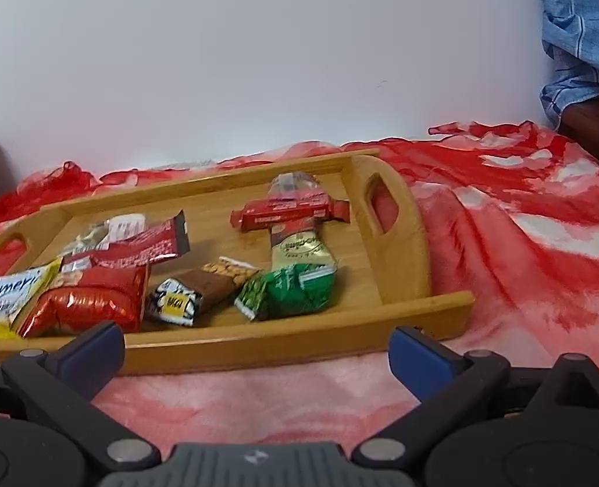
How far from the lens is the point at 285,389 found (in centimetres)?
20.8

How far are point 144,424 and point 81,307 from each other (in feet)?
0.265

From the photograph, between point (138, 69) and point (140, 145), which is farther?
point (140, 145)

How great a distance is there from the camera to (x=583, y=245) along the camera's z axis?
0.273 m

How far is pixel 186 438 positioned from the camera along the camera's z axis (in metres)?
0.186

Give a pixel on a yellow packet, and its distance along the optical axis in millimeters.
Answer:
(10, 298), 269 millimeters

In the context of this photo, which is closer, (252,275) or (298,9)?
(252,275)

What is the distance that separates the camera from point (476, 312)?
227 millimetres

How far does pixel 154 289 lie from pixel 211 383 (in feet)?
0.301

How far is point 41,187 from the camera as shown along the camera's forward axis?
2.088 ft

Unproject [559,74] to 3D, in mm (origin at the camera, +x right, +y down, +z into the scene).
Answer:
(375, -230, 501)

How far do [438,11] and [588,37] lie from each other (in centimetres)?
21.7

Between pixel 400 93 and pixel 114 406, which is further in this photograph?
pixel 400 93

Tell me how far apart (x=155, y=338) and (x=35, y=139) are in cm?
62.2

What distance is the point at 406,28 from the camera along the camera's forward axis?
0.545m

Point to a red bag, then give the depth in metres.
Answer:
(88, 301), 0.231 metres

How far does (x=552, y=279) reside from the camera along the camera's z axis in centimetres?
24.5

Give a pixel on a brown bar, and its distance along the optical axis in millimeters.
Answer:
(199, 295), 243 millimeters

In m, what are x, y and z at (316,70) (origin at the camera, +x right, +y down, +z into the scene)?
(0.027, -0.244, 0.584)

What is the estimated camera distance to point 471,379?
3.19 inches

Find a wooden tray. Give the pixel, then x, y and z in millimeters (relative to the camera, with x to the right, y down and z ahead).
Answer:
(292, 345), at (-3, 51, 213)

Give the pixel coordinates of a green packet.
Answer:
(292,295)
